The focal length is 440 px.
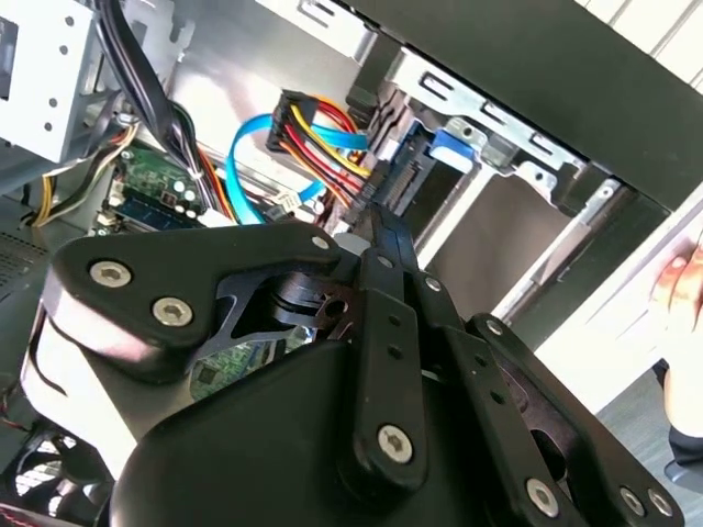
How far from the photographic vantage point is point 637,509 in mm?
79

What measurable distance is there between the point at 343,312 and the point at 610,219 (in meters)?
0.121

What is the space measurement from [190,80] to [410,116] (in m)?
0.198

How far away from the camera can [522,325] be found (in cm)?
19.2

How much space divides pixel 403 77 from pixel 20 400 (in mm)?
413

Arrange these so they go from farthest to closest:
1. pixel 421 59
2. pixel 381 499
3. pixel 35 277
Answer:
pixel 35 277, pixel 421 59, pixel 381 499

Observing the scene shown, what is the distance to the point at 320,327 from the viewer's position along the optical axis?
12.1 centimetres

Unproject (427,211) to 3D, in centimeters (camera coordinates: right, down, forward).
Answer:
(3.4, -2.2, 19.2)

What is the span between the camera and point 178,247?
8.5 cm

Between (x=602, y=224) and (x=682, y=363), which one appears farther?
(x=682, y=363)

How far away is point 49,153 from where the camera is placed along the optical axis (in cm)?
17.0

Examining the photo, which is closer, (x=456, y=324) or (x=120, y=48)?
(x=456, y=324)

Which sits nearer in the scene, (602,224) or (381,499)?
(381,499)

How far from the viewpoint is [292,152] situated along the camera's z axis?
17.0 cm

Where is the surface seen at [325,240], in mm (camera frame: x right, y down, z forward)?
(-7, -5, 119)

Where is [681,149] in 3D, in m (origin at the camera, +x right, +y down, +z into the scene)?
(0.119, -0.040, 0.154)

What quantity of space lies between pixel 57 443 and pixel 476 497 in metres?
0.398

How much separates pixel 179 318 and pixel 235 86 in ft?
0.923

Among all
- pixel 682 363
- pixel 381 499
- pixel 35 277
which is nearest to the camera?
pixel 381 499

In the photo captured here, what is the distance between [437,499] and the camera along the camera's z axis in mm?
67

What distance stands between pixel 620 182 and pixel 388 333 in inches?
5.24

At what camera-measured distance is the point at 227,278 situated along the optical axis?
0.288 ft

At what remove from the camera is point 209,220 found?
0.327m
